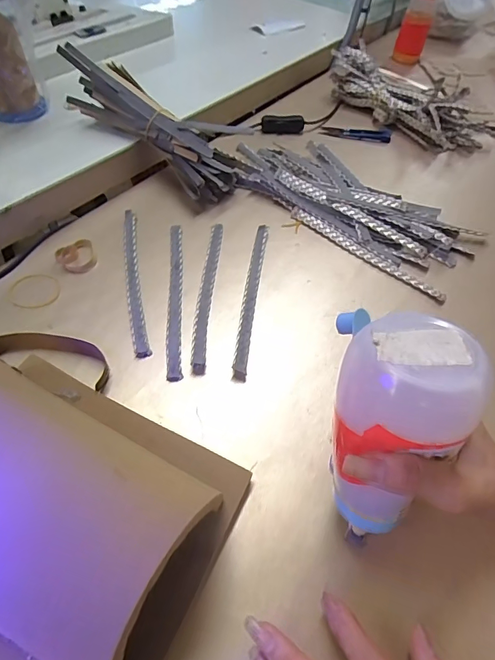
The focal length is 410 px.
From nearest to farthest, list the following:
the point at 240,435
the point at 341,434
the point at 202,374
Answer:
the point at 341,434 < the point at 240,435 < the point at 202,374

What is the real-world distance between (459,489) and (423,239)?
1.016 feet

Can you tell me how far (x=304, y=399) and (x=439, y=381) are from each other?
0.578 feet

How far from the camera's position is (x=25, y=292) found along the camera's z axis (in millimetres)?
394

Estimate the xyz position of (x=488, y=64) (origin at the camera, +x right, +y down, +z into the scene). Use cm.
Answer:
(45.4, -50.1, 77.8)

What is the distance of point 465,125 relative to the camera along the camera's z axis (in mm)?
601

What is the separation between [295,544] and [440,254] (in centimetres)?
33.5

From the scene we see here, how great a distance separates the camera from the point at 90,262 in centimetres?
41.8

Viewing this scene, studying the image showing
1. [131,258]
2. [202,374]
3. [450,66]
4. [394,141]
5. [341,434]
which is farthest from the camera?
[450,66]

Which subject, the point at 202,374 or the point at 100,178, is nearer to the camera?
the point at 202,374

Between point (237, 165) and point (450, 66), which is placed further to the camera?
point (450, 66)

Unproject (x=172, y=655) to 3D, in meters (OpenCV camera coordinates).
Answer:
(-0.043, 0.186, 0.237)

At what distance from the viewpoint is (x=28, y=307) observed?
38.5 cm

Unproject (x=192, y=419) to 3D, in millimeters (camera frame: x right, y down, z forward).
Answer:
(-43, 71, 327)

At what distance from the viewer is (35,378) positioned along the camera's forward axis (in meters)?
0.327

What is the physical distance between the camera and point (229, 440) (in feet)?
1.048

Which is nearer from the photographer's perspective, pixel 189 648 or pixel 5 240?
pixel 189 648

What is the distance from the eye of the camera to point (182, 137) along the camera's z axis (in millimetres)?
462

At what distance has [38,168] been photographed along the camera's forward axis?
51.0cm

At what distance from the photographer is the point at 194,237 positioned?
0.457 m

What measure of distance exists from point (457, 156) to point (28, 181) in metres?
0.572

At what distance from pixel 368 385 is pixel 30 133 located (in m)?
0.543

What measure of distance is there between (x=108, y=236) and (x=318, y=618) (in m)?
0.387
